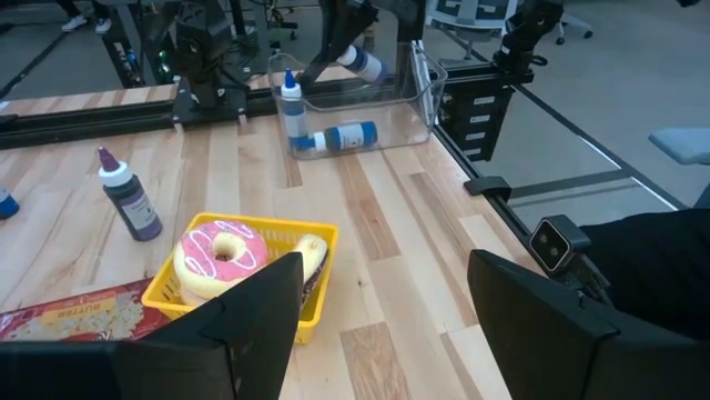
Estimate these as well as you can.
Please report the distance between the lens and the spot at pixel (591, 139).
The camera is 217.5 centimetres from the spot at pixel (591, 139).
what depth is the spot at pixel (533, 36) at
Somewhere near 69.1 centimetres.
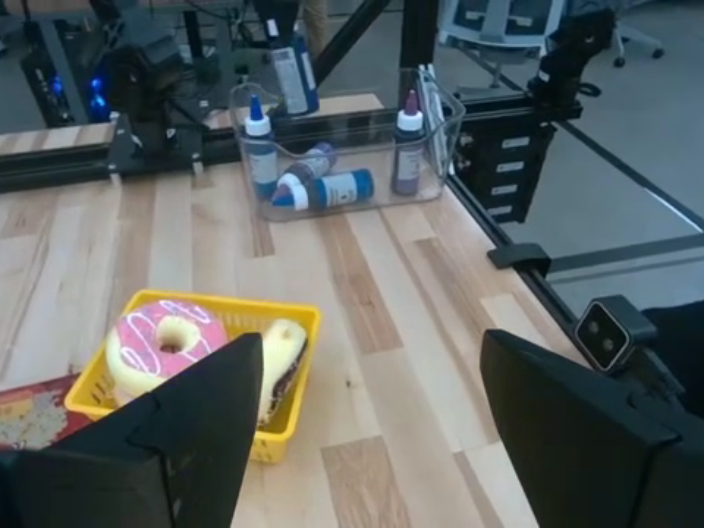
Please report the distance between the lens and the spot at pixel (575, 101).
The camera is 76.4 centimetres from the spot at pixel (575, 101).
what depth is the spot at pixel (392, 38) at
Somewhere near 65.8 centimetres.
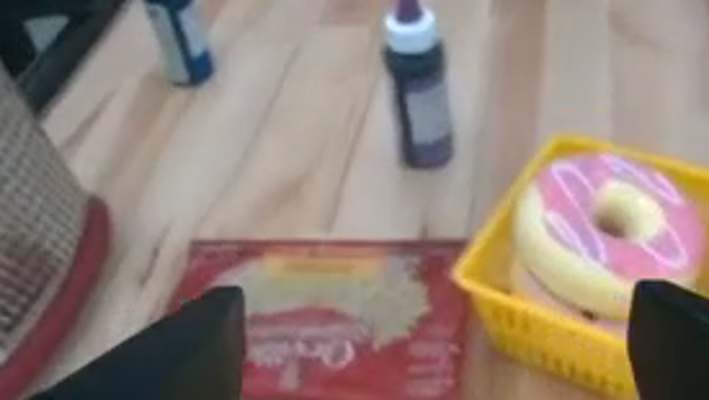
Please report the distance between the lens and the spot at pixel (104, 331).
The camera is 45.4 centimetres from the spot at pixel (104, 331).
what depth is the spot at pixel (323, 192) at
Somewhere near 50.9 centimetres.
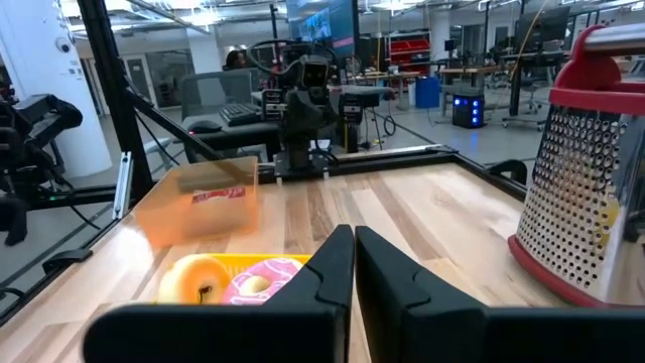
Please report the distance between the lens and the spot at pixel (262, 294).
The camera is 28.0 centimetres from the spot at pixel (262, 294).
what depth is the spot at pixel (413, 157) at
Somewhere near 77.7 centimetres.
